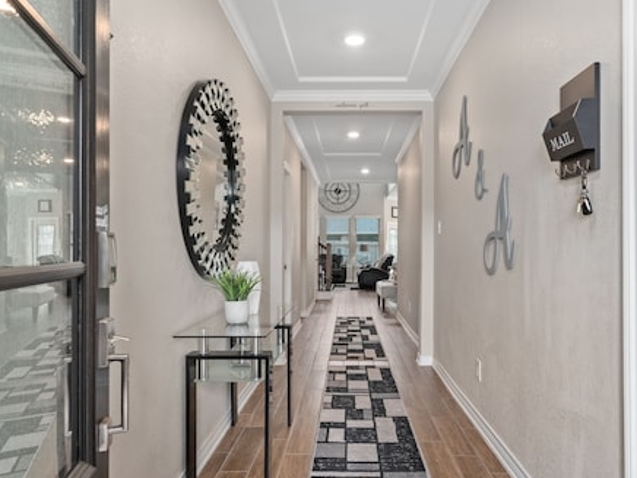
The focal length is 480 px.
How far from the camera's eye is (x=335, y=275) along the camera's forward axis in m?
13.7

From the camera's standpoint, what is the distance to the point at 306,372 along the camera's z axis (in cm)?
425

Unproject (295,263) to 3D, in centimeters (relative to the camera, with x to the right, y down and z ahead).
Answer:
(-30, 35, 686)

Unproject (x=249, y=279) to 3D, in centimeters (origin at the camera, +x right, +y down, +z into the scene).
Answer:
(-37, 22, 267)

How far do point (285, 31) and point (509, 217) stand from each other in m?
2.08

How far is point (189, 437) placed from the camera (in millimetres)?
2228

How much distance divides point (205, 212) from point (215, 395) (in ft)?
3.35

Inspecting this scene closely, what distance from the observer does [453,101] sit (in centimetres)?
370

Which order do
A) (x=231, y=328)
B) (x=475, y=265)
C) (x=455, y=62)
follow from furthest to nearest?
(x=455, y=62), (x=475, y=265), (x=231, y=328)

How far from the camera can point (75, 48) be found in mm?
861

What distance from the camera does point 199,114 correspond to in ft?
7.83

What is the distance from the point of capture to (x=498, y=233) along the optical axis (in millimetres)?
2505

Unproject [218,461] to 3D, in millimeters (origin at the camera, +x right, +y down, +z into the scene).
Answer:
(-510, 1147, 2517)

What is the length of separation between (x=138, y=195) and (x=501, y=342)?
1.87 metres

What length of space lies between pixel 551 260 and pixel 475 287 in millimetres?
1123

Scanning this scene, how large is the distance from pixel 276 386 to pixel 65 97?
3.29m

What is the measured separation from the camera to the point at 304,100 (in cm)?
471

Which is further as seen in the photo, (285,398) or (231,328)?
(285,398)

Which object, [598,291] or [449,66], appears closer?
[598,291]

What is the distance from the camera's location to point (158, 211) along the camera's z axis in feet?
6.50

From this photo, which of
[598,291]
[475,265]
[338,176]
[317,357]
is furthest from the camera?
[338,176]

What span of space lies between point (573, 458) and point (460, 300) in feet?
5.68

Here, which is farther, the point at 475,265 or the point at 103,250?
the point at 475,265
